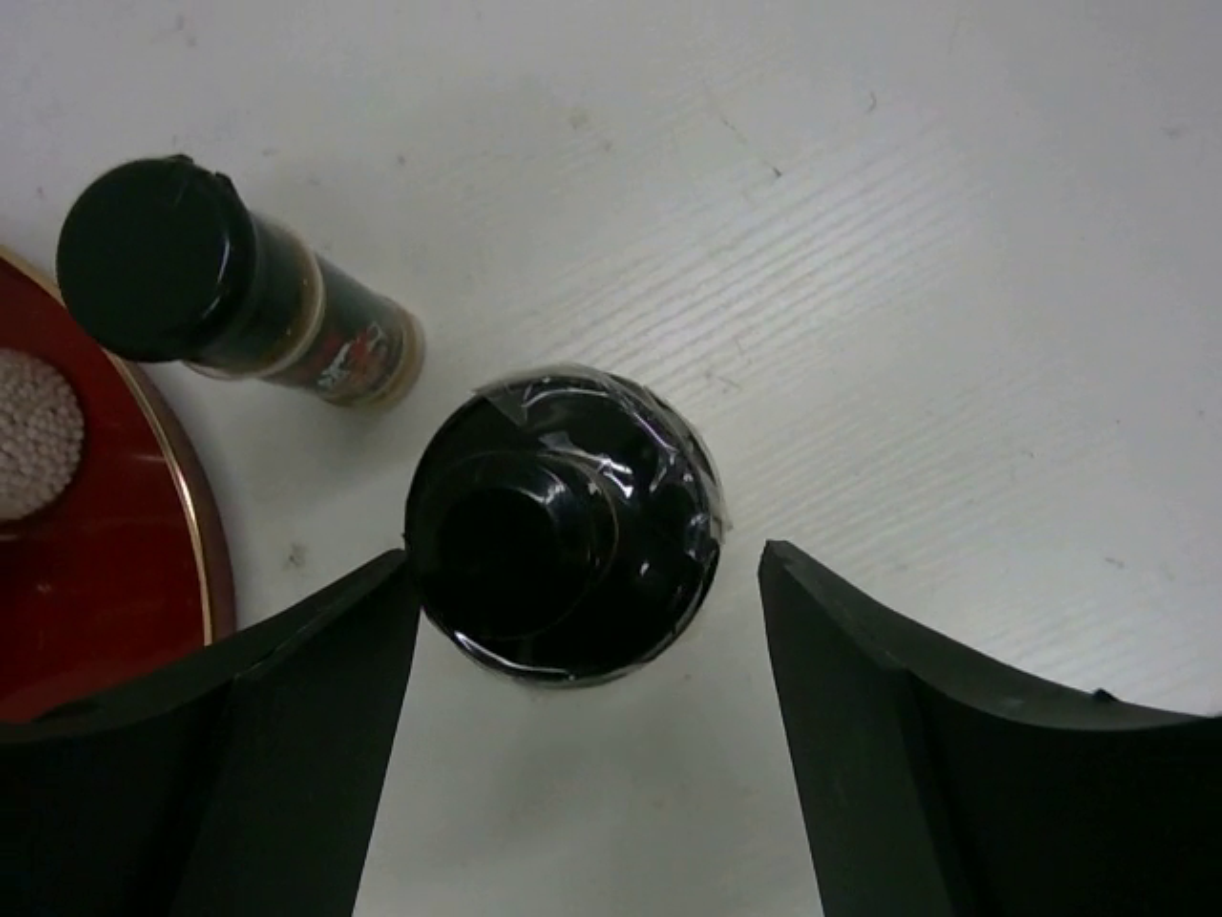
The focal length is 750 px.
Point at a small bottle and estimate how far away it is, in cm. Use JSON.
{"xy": [172, 272], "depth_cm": 14.4}
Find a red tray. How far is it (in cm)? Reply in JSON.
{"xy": [117, 583], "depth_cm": 24.9}
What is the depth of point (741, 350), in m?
0.24
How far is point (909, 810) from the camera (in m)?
0.08
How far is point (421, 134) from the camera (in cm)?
25.0
